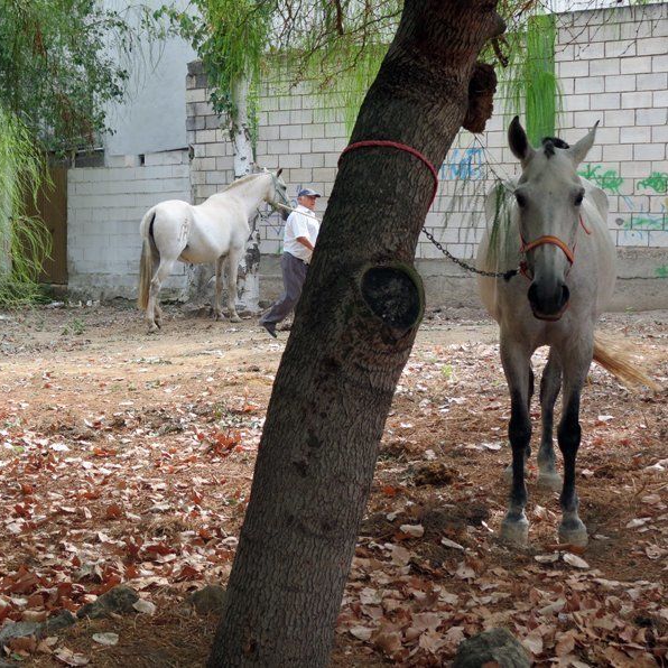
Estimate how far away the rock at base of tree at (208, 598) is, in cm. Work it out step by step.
Edge pixels: (186, 599), (225, 599)
True size ≈ 13.6 cm
Size in the image = 225 - 186 = 39 px
Focal length ≈ 910 px
Depth = focal length · true size / size in the image = 910 · 13.6 / 39 = 317.3 cm
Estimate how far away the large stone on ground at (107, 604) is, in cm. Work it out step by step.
Edge pixels: (78, 610), (137, 601)
True size ≈ 21.3 cm
Size in the image = √((137 - 78)² + (610 - 601)²) = 60 px
Depth = focal length · true size / size in the image = 910 · 21.3 / 60 = 323.1 cm
